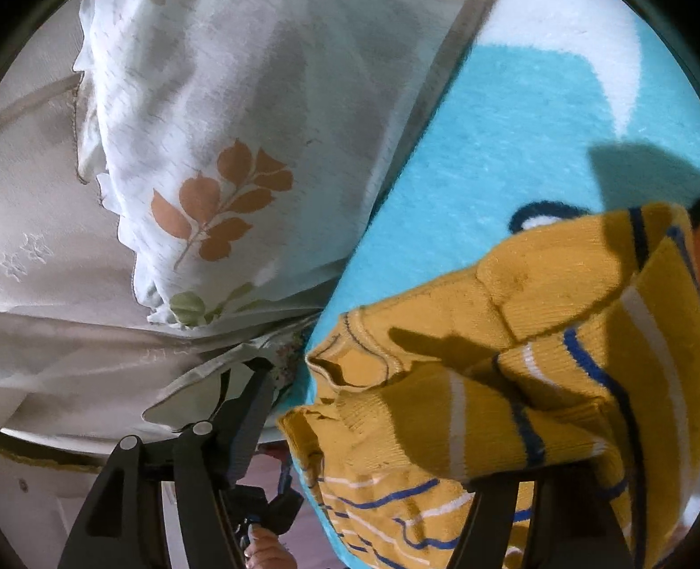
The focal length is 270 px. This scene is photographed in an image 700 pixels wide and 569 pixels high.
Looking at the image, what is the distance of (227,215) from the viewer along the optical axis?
135mm

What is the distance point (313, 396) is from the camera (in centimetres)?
39.8

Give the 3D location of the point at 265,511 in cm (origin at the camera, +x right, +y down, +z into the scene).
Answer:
(-12.7, 34.0, 29.3)

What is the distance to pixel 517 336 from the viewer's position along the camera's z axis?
3.67 inches

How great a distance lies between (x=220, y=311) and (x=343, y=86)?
0.717ft

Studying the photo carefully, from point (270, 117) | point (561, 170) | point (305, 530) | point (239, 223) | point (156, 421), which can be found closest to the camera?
point (561, 170)

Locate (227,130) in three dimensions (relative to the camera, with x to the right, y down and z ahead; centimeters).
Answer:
(-5.1, -6.5, 9.4)

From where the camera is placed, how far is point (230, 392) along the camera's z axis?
34.1 cm

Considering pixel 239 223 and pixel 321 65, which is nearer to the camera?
pixel 321 65

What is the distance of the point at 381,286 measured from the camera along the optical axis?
0.21m

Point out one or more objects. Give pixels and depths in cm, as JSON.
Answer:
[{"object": "leaf-print pillow", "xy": [216, 150], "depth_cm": 9.9}, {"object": "yellow striped sweater", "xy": [506, 396], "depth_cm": 8.1}, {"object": "turquoise blanket", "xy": [506, 141], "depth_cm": 9.6}]

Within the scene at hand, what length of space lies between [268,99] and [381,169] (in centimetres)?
8.4

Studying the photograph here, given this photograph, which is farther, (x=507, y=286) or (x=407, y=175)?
(x=407, y=175)

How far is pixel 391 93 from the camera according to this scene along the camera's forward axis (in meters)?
0.11

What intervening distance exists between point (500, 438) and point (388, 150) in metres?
0.15

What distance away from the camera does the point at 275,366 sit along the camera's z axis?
404 millimetres

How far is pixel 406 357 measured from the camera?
6.15 inches

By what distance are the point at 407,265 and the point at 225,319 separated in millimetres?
260
